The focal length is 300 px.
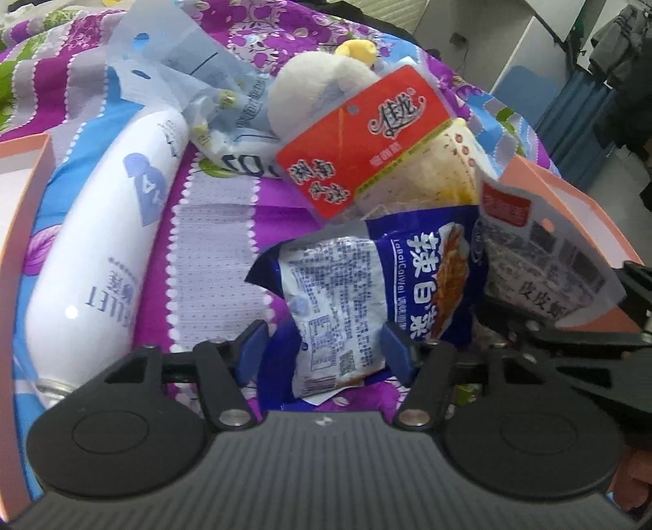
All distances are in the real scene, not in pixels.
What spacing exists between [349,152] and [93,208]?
0.468 ft

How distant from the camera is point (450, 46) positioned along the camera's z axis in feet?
5.229

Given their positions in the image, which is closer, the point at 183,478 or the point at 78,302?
the point at 183,478

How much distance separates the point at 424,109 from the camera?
0.159 metres

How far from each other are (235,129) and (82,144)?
15.7 centimetres

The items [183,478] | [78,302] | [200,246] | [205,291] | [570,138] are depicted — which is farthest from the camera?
[570,138]

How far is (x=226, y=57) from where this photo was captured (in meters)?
0.250

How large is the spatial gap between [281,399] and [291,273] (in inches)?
2.61

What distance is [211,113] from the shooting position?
0.772 feet

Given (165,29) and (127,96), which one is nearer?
(127,96)

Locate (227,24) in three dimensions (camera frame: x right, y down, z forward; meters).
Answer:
(-0.131, -0.310, 0.304)

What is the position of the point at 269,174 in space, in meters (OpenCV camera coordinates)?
(-0.050, -0.073, 0.263)

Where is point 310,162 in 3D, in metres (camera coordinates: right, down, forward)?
(-0.008, -0.051, 0.159)

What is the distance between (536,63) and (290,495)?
226.7 cm

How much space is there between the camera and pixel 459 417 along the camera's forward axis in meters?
0.056

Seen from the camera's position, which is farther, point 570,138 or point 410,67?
point 570,138

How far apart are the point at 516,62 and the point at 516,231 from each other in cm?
192.9

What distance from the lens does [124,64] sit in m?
0.169

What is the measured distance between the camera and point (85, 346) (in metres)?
0.093

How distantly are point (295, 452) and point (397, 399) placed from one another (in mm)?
137

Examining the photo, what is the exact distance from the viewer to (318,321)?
0.142m

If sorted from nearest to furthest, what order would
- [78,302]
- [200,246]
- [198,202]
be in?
[78,302]
[200,246]
[198,202]

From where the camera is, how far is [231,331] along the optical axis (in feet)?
0.533
